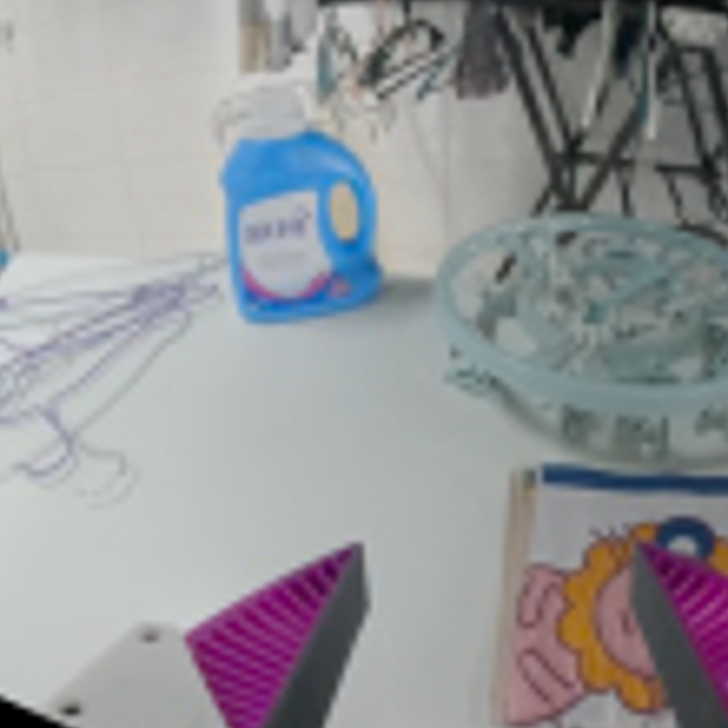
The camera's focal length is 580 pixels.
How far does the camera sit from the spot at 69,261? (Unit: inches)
30.4 inches
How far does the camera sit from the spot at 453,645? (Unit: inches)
11.8 inches
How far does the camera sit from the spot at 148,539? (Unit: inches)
15.0 inches
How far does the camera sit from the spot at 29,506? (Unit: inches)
16.0 inches
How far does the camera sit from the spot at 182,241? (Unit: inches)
77.7 inches
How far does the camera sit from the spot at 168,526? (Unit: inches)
15.3 inches
